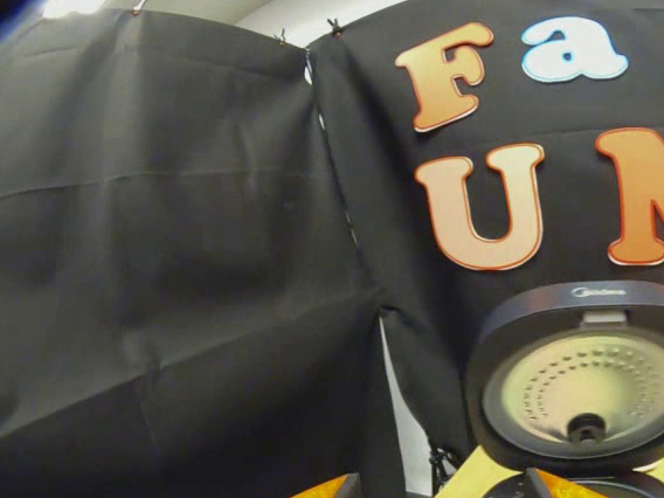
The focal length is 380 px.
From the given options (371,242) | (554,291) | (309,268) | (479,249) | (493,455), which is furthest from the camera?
(371,242)

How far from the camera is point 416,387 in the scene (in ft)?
3.545

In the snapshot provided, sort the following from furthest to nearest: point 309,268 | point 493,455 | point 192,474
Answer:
point 309,268 → point 192,474 → point 493,455

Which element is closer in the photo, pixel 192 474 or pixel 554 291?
pixel 554 291

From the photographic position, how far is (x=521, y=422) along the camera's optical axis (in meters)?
0.306

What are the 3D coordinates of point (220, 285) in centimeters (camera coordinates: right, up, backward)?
(-23.6, -7.7, -76.0)

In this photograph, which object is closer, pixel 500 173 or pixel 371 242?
pixel 500 173

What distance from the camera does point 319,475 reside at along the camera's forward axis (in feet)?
2.669

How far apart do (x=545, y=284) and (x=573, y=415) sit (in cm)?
51.0

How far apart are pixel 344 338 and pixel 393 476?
0.642 m

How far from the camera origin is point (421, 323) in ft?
3.490

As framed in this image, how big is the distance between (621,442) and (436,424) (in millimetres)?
927

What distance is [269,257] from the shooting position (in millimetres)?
885

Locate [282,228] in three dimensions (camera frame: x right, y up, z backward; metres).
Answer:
(-0.126, 0.060, -0.940)

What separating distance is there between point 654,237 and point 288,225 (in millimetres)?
833

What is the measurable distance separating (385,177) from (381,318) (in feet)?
1.588

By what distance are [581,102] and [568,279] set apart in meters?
0.454

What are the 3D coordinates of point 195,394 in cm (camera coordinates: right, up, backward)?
(-27.1, -28.7, -62.5)

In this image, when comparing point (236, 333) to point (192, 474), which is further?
point (236, 333)

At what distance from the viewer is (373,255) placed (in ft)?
3.636

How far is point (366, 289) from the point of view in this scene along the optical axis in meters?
1.105

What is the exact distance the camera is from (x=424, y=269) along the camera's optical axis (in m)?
1.037

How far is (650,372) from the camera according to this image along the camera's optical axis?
0.699ft
